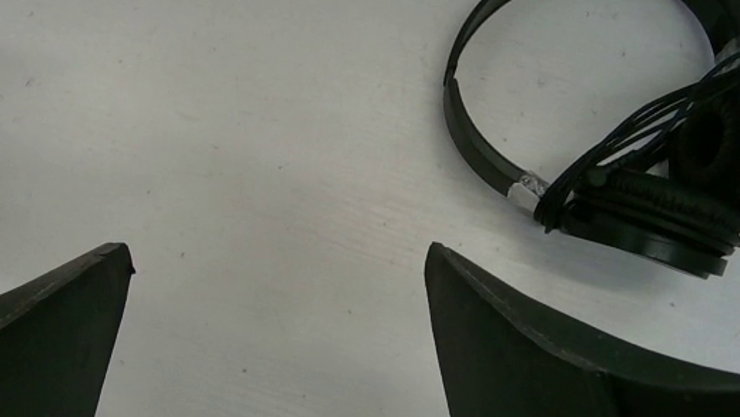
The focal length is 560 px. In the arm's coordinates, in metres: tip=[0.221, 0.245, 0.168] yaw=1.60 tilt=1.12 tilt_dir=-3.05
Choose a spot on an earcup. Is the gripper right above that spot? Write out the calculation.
Earcup: pixel (652, 203)
Spot straight below the gripper: (324, 294)
Offset right in the picture ≈ 0.144 m
Offset up in the picture ≈ 0.035 m
Picture right, in the arm's axes = (cos(yaw), sin(yaw)) = (cos(1.60), sin(1.60)) = (-0.029, 1.000)
Picture up, in the arm's axes = (-sin(yaw), cos(yaw)) = (-1.000, -0.029)
Move = offset right × picture right + offset up × picture up = 0.144 × (-0.029, 1.000) + 0.035 × (-1.000, -0.029) = (-0.039, 0.143) m
New position = tip + move = (0.221, 0.245) + (-0.039, 0.143) = (0.182, 0.388) m
Length of the move = √((-0.039)² + 0.143²) = 0.148 m
Lined up (within 0.02 m)? 0.148 ≥ 0.02, so no
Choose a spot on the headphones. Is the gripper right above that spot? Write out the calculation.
Headphones: pixel (685, 219)
Spot straight below the gripper: (324, 294)
Offset right in the picture ≈ 0.156 m
Offset up in the picture ≈ 0.028 m
Picture right, in the arm's axes = (cos(yaw), sin(yaw)) = (cos(1.60), sin(1.60)) = (-0.029, 1.000)
Picture up, in the arm's axes = (-sin(yaw), cos(yaw)) = (-1.000, -0.029)
Move = offset right × picture right + offset up × picture up = 0.156 × (-0.029, 1.000) + 0.028 × (-1.000, -0.029) = (-0.033, 0.155) m
New position = tip + move = (0.221, 0.245) + (-0.033, 0.155) = (0.188, 0.400) m
Length of the move = √((-0.033)² + 0.155²) = 0.158 m
Lined up (within 0.02 m)? 0.158 ≥ 0.02, so no
